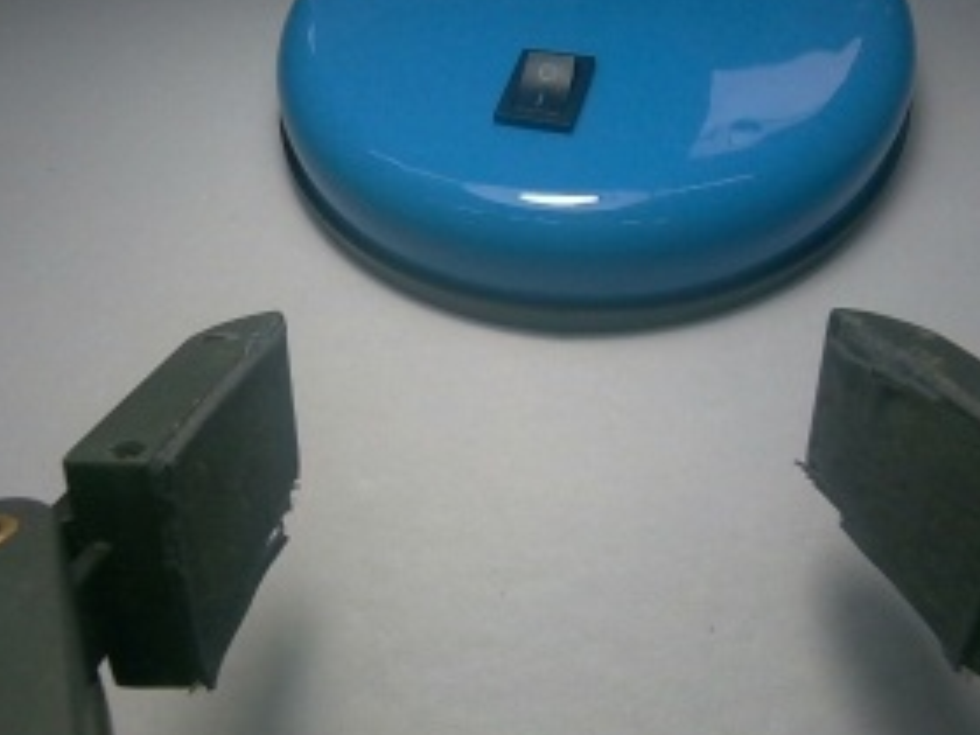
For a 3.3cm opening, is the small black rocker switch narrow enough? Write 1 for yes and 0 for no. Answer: 1
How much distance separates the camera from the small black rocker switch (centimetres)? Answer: 14.5cm
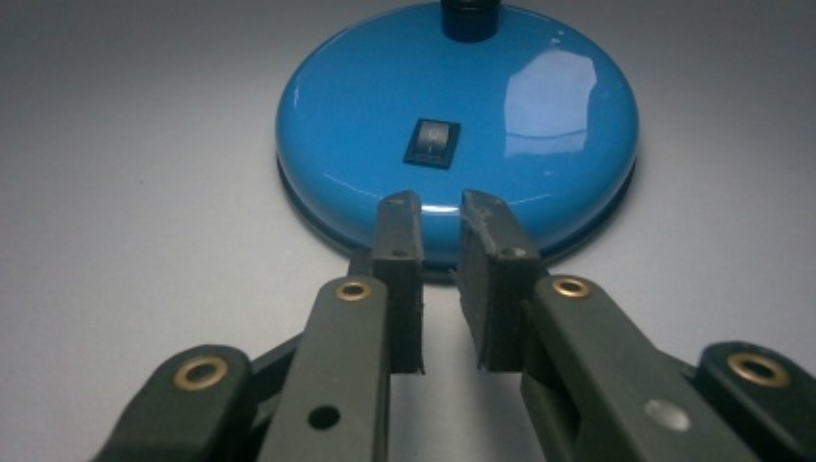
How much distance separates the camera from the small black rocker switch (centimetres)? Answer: 13.8cm
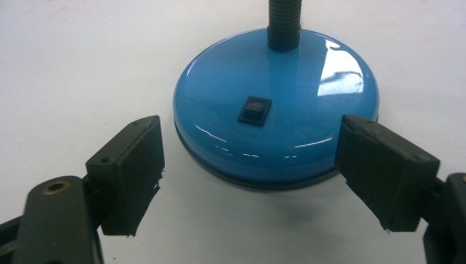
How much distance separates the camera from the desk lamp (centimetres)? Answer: 13.7cm
